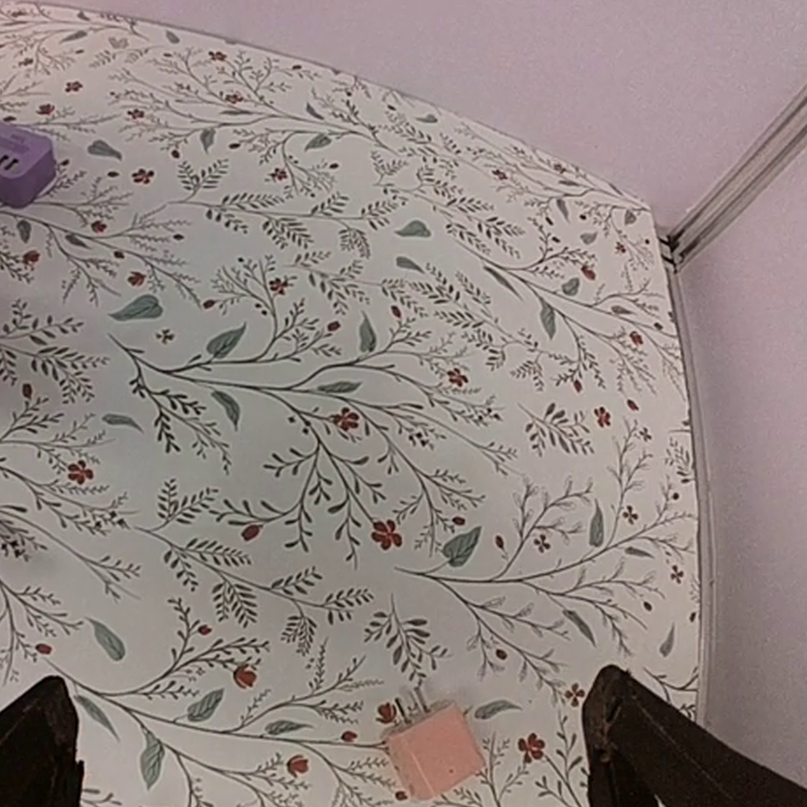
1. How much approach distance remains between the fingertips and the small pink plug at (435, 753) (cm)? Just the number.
10.8
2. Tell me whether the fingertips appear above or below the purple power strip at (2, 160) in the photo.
below
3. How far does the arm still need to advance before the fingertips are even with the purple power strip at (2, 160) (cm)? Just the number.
34.0
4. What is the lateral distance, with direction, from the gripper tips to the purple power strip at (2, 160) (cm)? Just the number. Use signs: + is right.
-22.8
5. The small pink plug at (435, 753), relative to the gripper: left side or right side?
right
